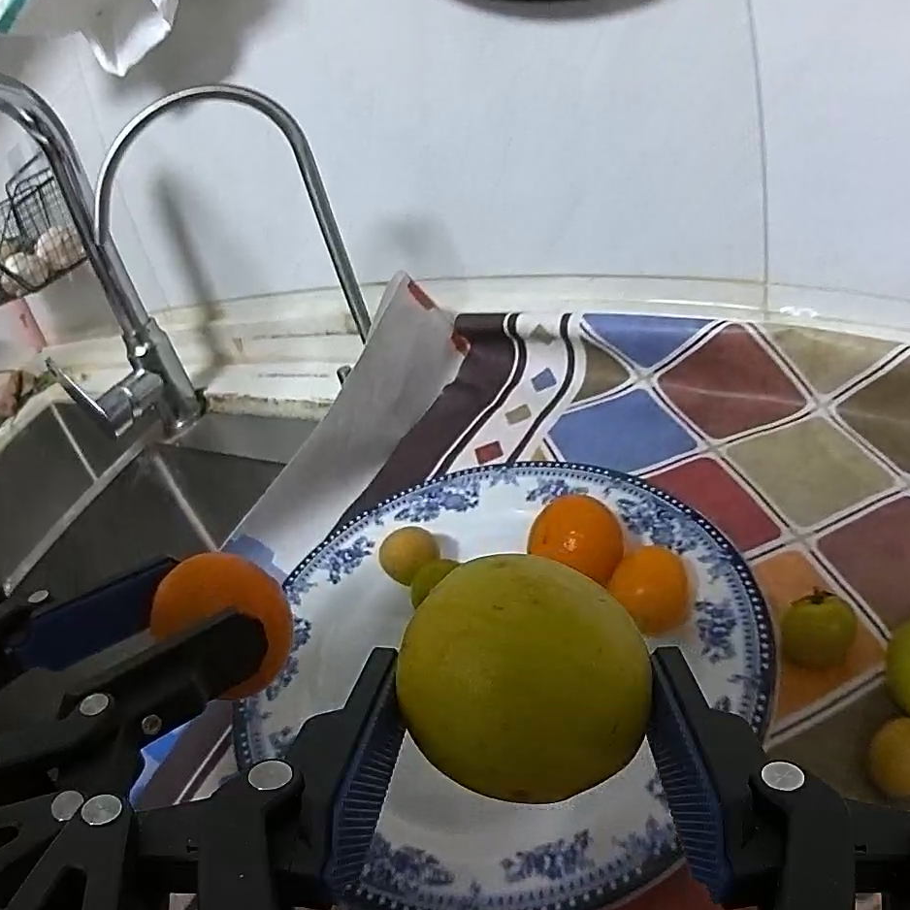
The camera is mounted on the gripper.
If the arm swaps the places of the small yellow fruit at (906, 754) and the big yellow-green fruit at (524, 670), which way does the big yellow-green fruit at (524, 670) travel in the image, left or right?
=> right
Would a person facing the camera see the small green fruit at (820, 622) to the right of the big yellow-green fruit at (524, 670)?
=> no
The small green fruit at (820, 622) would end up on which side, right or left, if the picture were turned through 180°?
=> left
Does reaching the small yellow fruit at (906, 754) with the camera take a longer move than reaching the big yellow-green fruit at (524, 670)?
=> yes
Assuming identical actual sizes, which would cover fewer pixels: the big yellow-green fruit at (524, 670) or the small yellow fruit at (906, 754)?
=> the small yellow fruit
